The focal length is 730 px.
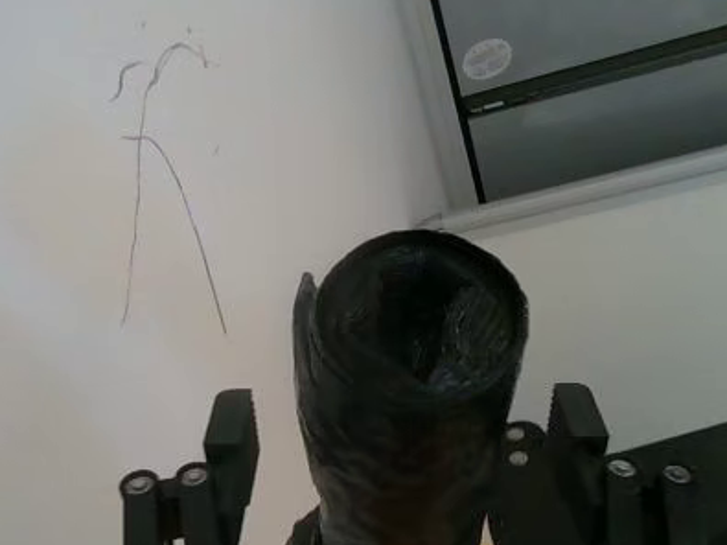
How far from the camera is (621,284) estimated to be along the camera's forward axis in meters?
0.837

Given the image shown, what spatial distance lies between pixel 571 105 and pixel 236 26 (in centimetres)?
106.0

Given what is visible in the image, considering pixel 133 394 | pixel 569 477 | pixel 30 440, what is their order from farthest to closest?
1. pixel 133 394
2. pixel 30 440
3. pixel 569 477

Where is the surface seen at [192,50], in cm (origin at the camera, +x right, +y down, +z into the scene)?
(-8.9, -11.4, 38.8)

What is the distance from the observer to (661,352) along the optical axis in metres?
0.804

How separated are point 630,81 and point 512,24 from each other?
0.245 meters

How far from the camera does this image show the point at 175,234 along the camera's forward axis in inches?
13.39

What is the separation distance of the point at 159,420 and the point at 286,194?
226 mm

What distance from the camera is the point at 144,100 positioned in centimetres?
33.2

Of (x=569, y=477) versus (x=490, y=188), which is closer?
(x=569, y=477)

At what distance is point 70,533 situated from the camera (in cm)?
24.1

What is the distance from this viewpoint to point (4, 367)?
8.91 inches

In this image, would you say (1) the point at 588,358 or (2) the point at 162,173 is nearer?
(2) the point at 162,173

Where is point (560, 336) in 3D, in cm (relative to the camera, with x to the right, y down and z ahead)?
(23.0, 7.5, 83.9)

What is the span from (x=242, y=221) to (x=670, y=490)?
1.013ft

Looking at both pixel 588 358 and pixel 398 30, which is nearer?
pixel 588 358

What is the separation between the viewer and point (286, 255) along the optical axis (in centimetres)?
47.2

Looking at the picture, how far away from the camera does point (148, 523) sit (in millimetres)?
148

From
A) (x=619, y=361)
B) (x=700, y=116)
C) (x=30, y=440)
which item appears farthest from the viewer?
(x=700, y=116)

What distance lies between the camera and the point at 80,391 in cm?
25.8

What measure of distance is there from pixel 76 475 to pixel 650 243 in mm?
743

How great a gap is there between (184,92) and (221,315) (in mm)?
112

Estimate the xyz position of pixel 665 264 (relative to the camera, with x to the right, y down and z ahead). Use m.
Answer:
(0.350, -0.009, 0.833)
